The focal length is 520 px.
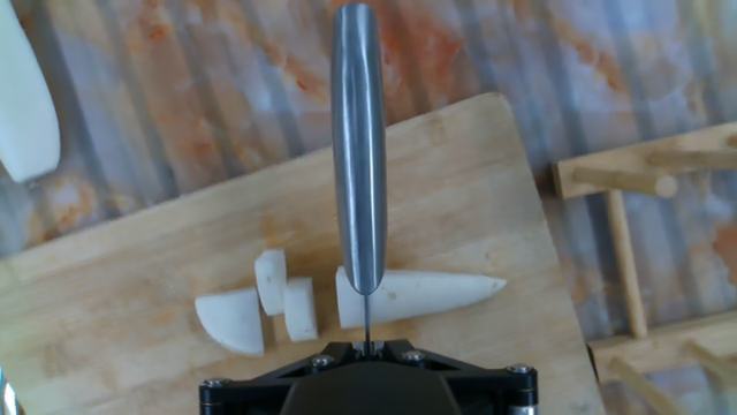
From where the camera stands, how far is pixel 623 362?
0.305 m

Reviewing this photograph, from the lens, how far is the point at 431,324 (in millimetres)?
308

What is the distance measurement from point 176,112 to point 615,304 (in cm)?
29.2

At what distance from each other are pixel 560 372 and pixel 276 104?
233 mm

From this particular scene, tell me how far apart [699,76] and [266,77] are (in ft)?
0.839

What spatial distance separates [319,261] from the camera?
1.004ft

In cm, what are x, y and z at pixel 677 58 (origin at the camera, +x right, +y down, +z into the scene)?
(17.8, -9.2, 30.5)

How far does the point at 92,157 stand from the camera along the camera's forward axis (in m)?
0.321

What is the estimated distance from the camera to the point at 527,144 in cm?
31.3

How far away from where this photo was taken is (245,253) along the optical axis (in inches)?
12.11

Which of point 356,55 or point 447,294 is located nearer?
point 356,55

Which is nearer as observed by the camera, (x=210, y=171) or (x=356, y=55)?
(x=356, y=55)

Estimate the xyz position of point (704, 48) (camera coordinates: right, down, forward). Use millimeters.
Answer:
(194, -97, 304)

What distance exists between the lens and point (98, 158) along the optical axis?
1.053ft

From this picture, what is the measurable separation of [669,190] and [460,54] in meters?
0.146

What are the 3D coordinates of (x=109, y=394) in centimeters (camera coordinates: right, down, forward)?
(-16.1, 11.0, 32.0)

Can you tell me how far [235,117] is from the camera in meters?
0.315

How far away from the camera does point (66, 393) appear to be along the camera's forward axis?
12.63 inches

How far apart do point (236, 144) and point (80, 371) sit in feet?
0.554

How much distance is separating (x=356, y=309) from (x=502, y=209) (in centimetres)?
10.2
